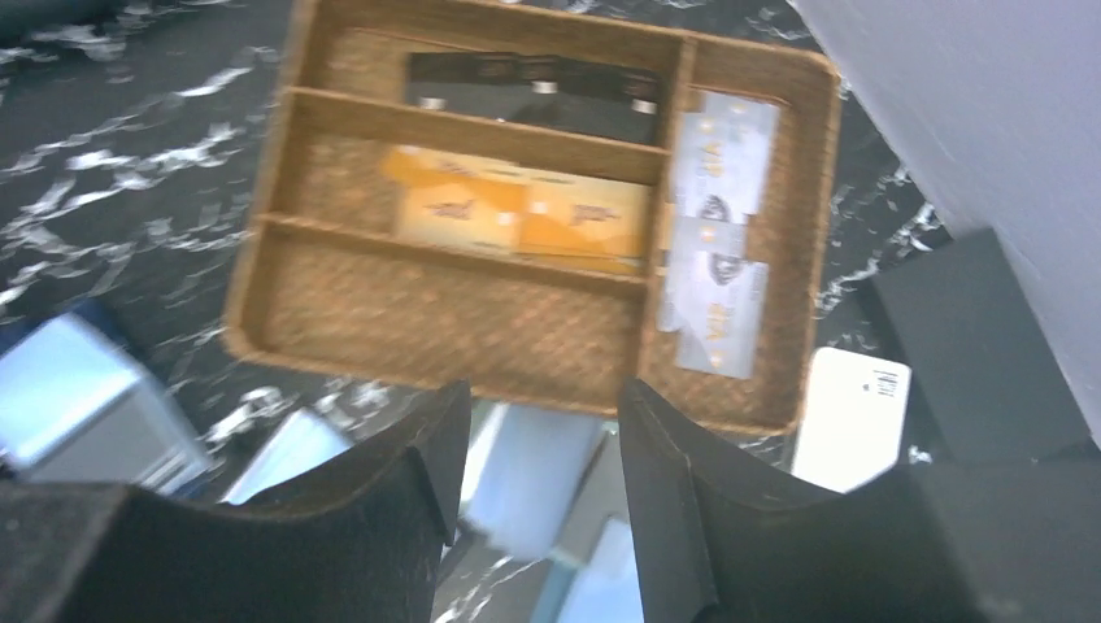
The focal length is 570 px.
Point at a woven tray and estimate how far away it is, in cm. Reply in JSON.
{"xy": [357, 304], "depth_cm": 39.8}
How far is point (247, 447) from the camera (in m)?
0.388
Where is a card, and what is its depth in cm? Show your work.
Pixel: (586, 210)
Edge pixels: (580, 255), (587, 178)
Size in pixels = √((587 − 580)² + (255 − 178)²) = 77 px
True size ≈ 5.7 cm
Depth = focal length × true size / size in pixels = 570 × 5.7 / 77 = 42.2 cm
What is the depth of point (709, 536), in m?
0.067
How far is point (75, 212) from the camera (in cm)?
40.1
